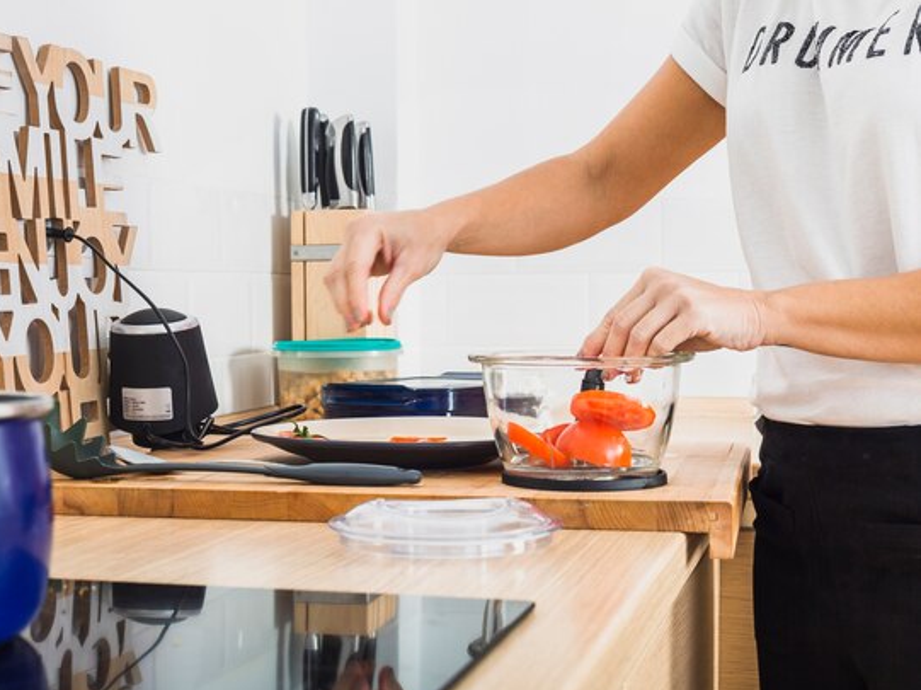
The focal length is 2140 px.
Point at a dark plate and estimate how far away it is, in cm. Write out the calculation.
Pixel: (383, 450)
Edges: (252, 435), (494, 443)
Size in the image = √((494 - 252)² + (443 - 435)²) = 242 px
Physical size ≈ 20.6 cm
Distance = focal length · physical size / size in the image = 2140 · 20.6 / 242 = 182.2 cm
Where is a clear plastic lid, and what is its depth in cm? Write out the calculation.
Pixel: (445, 527)
Edges: (329, 525), (560, 527)
Size in the image = √((560 - 329)² + (527 - 525)²) = 231 px
Physical size ≈ 16.4 cm
Distance = focal length · physical size / size in the image = 2140 · 16.4 / 231 = 151.9 cm
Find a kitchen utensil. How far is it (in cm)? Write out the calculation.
Pixel: (109, 464)
Edges: (51, 450), (419, 481)
Size in the image = √((419 - 51)² + (481 - 450)²) = 369 px
Physical size ≈ 29.9 cm
Distance = focal length · physical size / size in the image = 2140 · 29.9 / 369 = 173.4 cm
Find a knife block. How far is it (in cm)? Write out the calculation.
Pixel: (314, 271)
Edges: (312, 210), (331, 336)
Size in the image = √((331 - 312)² + (336 - 210)²) = 127 px
Physical size ≈ 15.4 cm
Distance = focal length · physical size / size in the image = 2140 · 15.4 / 127 = 259.5 cm
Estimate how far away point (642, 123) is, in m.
2.08
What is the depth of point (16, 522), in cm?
118.1
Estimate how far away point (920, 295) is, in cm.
168.3
